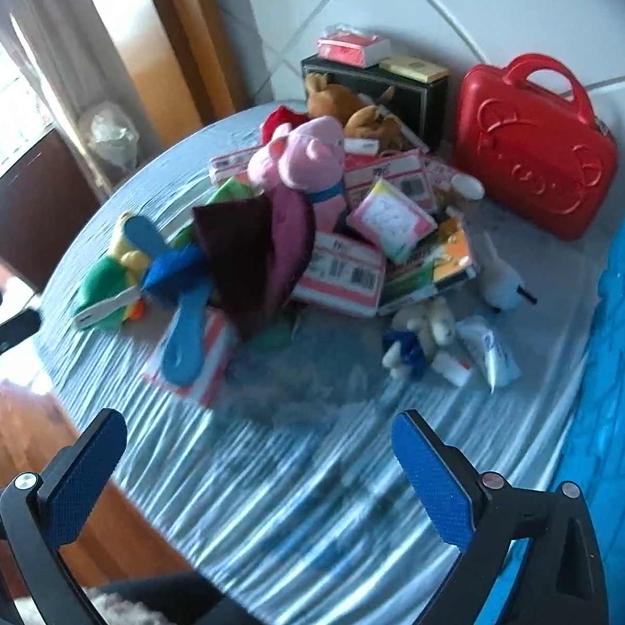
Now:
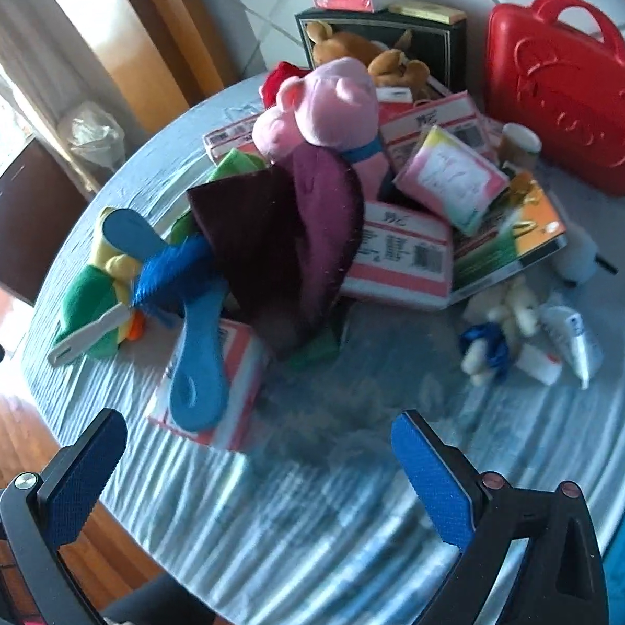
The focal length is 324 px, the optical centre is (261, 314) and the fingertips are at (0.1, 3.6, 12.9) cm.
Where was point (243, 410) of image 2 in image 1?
[214, 374]
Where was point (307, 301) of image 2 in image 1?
[269, 301]
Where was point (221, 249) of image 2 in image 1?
[213, 256]
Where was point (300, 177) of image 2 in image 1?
[277, 208]
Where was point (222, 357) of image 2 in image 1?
[203, 336]
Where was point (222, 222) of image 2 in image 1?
[216, 235]
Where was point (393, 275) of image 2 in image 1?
[334, 288]
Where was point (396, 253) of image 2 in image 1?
[338, 271]
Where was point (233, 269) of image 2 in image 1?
[220, 272]
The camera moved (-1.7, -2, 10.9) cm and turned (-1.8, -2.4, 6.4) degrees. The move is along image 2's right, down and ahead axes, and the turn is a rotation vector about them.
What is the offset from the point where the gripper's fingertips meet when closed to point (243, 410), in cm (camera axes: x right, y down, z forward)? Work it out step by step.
In image 1: (214, 374)
Lens distortion: small
With the camera's turn undone = (214, 374) rotated by (1.8, 2.4, -6.4) degrees = (234, 367)
Parallax in y = 367 - 410 = -43 px
Pixels from centre = 367 - 314 = 53 px
Depth = (focal length × move down - pixels from centre × move ahead) / parallax = (324 × (-2) - 53 × 10.9) / (-43) = (-648 - 577.7) / (-43) = -1225.7 / (-43) = 28.5 cm
Right of the camera ≈ -1.7 cm
Down from the camera ≈ 8.7 cm
Offset = (right, down, depth) - fingertips = (-1.7, 8.7, 28.5) - (0.1, 3.6, 12.9) = (-1.8, 5.1, 15.6) cm
Would the fingertips close on that exact spot? no
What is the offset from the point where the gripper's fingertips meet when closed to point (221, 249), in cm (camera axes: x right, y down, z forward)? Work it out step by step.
In image 1: (213, 256)
Lens distortion: small
With the camera's turn undone = (213, 256) rotated by (1.8, 2.4, -6.4) degrees = (220, 251)
Parallax in y = 251 - 249 = 2 px, too small to triangulate
Estimated depth ≈ 29.9 cm
Right of the camera ≈ -3.8 cm
Down from the camera ≈ -6.2 cm
Offset = (right, down, depth) - fingertips = (-3.8, -6.2, 29.9) - (0.1, 3.6, 12.9) = (-3.9, -9.8, 17.0) cm
Would the fingertips close on that exact spot? no
